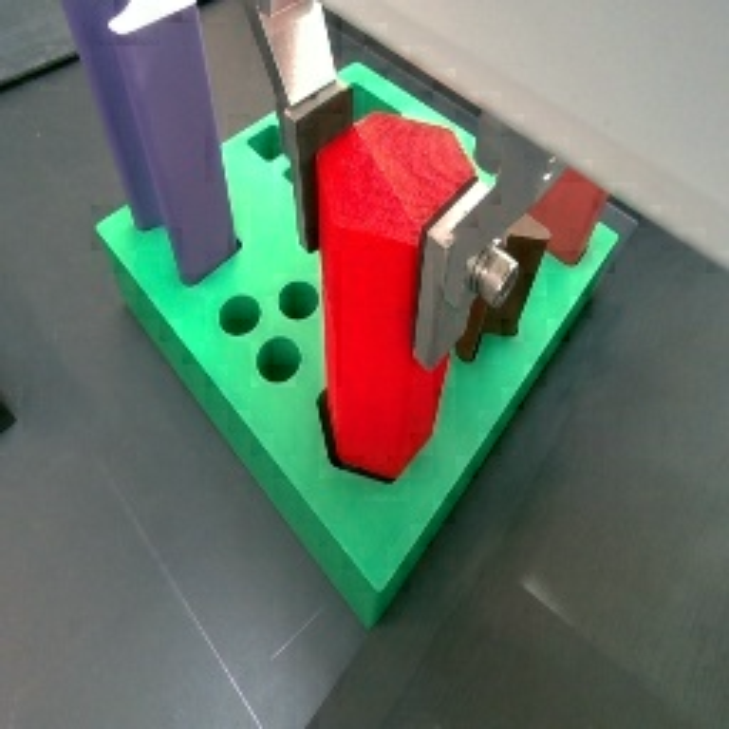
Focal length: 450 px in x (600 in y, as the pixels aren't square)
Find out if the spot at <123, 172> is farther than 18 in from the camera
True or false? False.
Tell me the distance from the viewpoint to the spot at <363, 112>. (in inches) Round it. 14
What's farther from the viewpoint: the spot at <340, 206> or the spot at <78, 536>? spot at <78, 536>
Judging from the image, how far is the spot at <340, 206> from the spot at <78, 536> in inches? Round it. 8
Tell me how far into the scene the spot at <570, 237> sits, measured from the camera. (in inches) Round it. 10
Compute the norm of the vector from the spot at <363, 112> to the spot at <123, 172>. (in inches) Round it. 8
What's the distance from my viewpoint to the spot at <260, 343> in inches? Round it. 9
